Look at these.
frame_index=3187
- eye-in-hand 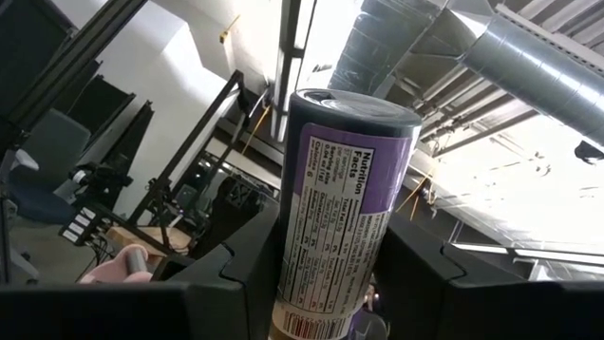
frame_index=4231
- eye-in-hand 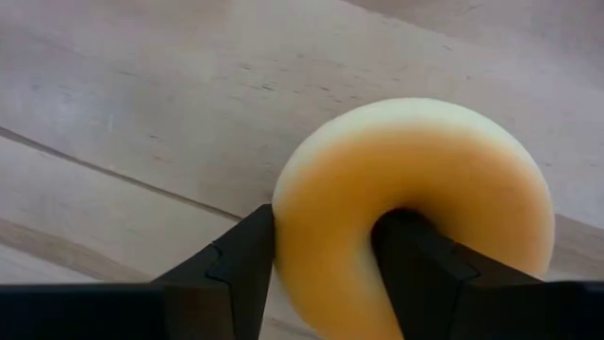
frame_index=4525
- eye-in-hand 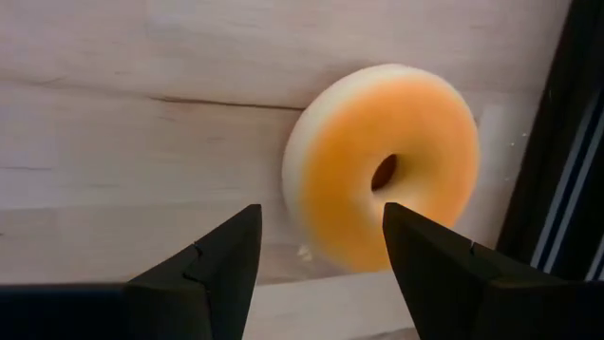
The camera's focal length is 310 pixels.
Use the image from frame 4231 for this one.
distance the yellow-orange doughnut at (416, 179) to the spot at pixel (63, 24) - 0.4 feet.
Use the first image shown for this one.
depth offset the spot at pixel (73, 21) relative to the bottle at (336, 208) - 10.3 feet.
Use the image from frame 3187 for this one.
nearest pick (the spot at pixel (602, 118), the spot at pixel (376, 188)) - The spot at pixel (376, 188).
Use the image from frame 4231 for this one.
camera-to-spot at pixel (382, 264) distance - 0.3 feet.
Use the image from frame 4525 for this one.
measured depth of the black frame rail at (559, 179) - 0.5 feet.
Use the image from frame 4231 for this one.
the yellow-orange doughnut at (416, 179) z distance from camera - 0.3 feet.
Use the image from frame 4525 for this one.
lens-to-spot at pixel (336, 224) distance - 0.4 feet.
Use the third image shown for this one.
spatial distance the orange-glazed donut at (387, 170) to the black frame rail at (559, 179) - 0.3 feet.
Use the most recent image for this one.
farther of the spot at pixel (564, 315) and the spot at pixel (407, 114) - The spot at pixel (407, 114).
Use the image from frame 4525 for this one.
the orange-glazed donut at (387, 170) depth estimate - 0.4 feet.
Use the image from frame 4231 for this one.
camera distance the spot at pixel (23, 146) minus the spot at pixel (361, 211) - 0.1 feet.
